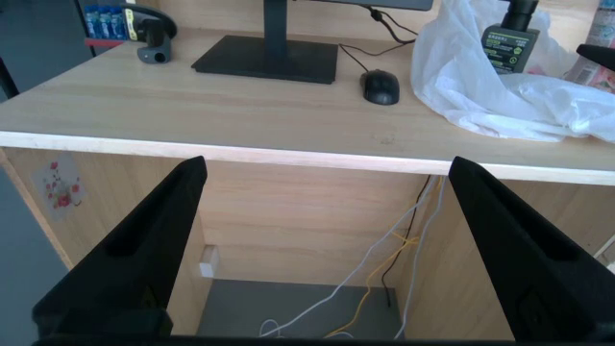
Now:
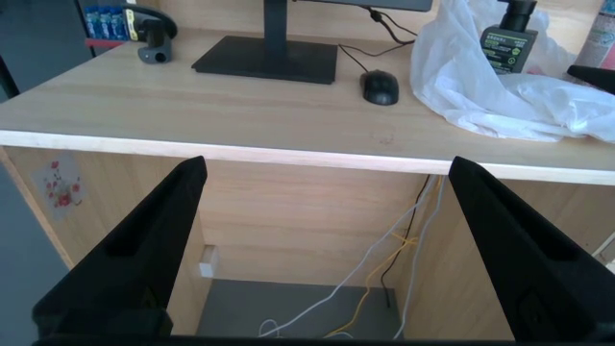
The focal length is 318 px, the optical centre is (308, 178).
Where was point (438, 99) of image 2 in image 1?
[439, 99]
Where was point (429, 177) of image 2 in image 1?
[429, 177]
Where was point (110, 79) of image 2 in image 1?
[110, 79]
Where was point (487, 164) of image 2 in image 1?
[487, 165]
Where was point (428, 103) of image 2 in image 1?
[428, 103]
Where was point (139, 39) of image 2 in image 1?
[139, 39]
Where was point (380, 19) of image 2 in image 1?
[380, 18]
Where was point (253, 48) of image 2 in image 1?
[253, 48]
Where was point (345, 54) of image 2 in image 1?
[345, 53]
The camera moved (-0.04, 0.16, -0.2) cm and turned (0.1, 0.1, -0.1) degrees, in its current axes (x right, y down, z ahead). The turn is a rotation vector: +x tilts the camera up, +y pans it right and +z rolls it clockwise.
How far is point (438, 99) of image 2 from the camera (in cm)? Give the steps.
Same point in image 1: (439, 99)
Lens distortion: small
Without the rotation = (439, 99) rotated by (-0.1, -0.1, 0.1) degrees = (438, 100)
Parallax in y = 100 - 99 = 1 px, too small to triangulate
Depth ≈ 42.9 cm
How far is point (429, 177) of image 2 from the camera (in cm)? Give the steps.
Same point in image 1: (429, 177)
Lens distortion: small
Without the rotation = (429, 177) rotated by (-0.1, -0.1, 0.1) degrees = (428, 178)
Parallax in x = 428 - 429 = -1 px, too small to triangulate
Depth ≈ 92.5 cm
